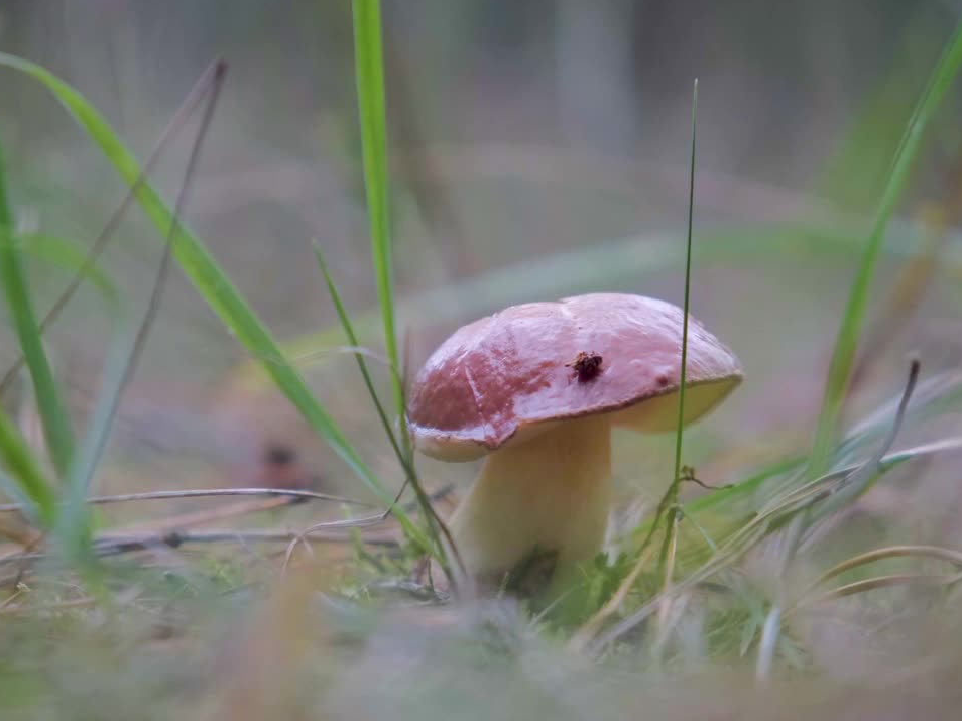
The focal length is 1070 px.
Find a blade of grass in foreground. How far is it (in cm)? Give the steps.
Location: (213, 282)
Opposite edges: (0, 53), (430, 550)
Span in the image = √((430 − 0)² + (550 − 53)²) = 657 px
Actual span ≈ 11.8 cm
Distance = focal length × actual span / span in the image = 1070 × 11.8 / 657 = 19.2 cm
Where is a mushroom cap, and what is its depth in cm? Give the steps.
Location: (551, 376)
Opposite edges: (409, 399), (726, 348)
Span in the image = √((726 − 409)² + (399 − 348)²) = 321 px
Actual span ≈ 5.6 cm
Distance = focal length × actual span / span in the image = 1070 × 5.6 / 321 = 18.7 cm
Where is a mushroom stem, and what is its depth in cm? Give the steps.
Location: (538, 503)
Opposite edges: (467, 569), (609, 437)
Span in the image = √((609 − 467)² + (569 − 437)²) = 194 px
Actual span ≈ 3.7 cm
Distance = focal length × actual span / span in the image = 1070 × 3.7 / 194 = 20.4 cm
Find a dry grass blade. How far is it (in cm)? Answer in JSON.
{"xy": [191, 495], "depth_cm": 19.2}
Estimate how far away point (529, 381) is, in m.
0.18
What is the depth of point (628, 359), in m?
0.18
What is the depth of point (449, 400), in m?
0.19
